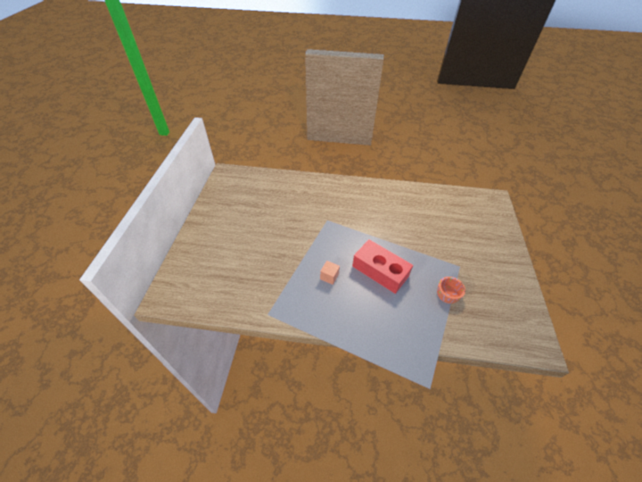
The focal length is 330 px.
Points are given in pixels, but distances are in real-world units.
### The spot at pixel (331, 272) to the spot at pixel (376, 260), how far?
4 inches

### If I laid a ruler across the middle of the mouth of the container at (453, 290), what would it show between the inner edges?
2 inches

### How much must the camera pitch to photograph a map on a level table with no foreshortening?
40 deg

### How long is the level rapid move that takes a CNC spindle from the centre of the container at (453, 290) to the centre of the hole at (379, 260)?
6 inches

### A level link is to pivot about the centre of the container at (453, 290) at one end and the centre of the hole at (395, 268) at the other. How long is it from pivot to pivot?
5 inches

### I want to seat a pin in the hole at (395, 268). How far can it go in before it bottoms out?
1 inch

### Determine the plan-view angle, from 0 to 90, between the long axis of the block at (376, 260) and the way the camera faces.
52 deg

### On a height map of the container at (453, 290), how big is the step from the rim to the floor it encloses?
1 inch

